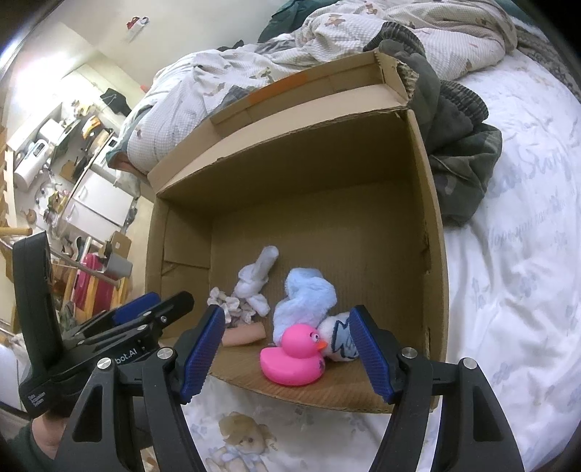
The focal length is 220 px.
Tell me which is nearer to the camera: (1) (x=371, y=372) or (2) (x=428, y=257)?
(1) (x=371, y=372)

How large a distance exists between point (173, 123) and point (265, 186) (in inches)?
14.98

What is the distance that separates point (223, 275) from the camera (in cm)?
29.1

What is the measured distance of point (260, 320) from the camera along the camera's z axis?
248mm

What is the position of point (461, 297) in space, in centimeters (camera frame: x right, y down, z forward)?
(15.8, 4.2, 15.7)

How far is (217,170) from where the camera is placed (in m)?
0.191

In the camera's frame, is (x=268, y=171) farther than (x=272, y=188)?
No

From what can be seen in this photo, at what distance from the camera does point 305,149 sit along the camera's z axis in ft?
0.527

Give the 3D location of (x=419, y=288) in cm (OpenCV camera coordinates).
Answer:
(11.7, 3.3, 17.4)

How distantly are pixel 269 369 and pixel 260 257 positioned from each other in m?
0.118

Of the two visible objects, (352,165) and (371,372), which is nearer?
(371,372)

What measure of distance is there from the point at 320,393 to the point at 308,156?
0.176 m

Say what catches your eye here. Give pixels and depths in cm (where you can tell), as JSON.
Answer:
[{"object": "towel", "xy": [304, 301], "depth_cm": 15.7}, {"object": "box", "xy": [432, 225], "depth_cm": 10.6}, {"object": "bed", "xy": [516, 254]}, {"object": "duck", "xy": [290, 362], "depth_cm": 13.9}]

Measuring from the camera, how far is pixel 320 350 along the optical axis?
14.5 centimetres

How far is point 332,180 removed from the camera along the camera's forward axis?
0.212m

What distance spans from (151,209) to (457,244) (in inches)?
90.52

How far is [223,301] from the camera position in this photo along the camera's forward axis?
251 mm

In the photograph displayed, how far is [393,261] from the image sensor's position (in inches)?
7.51
